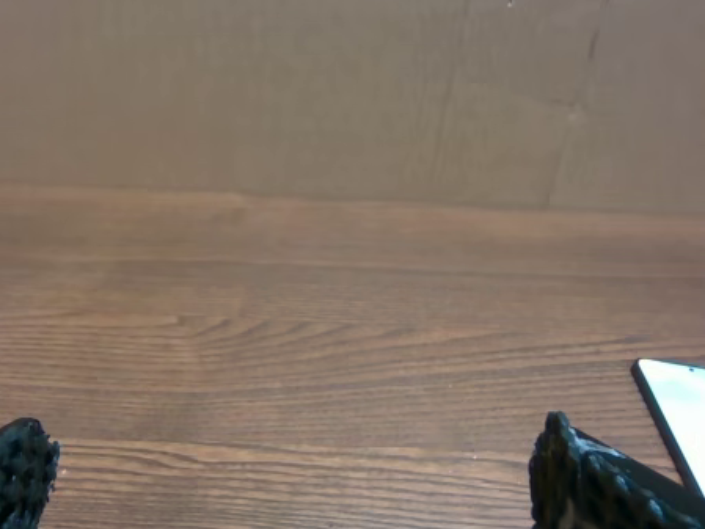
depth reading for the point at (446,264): 51 centimetres.
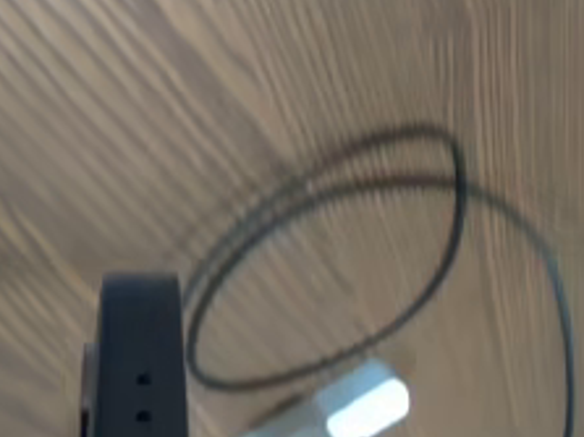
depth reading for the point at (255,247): 46 centimetres.
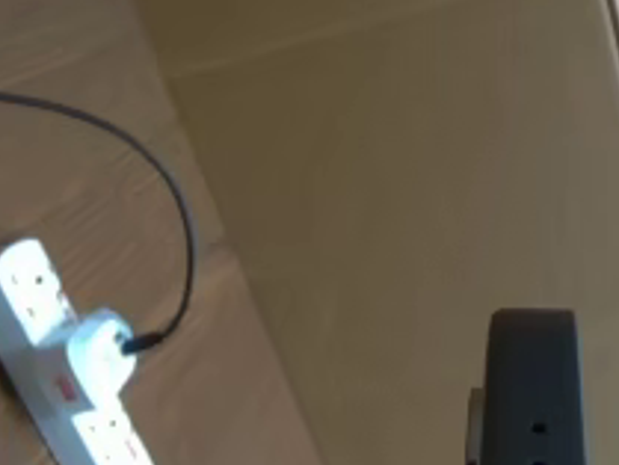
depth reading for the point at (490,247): 98 centimetres.
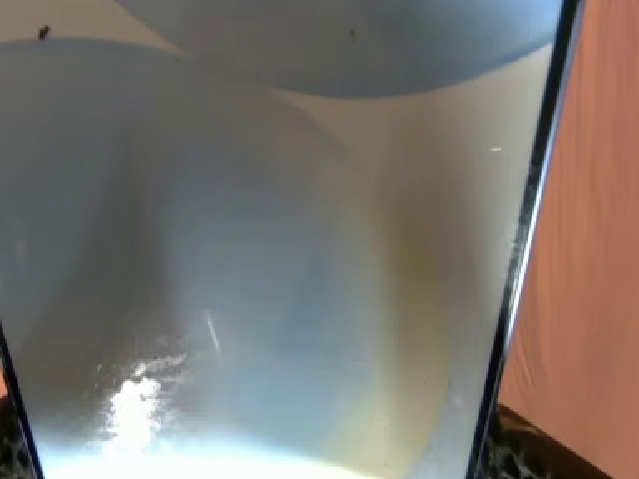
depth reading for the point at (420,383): 8 centimetres.
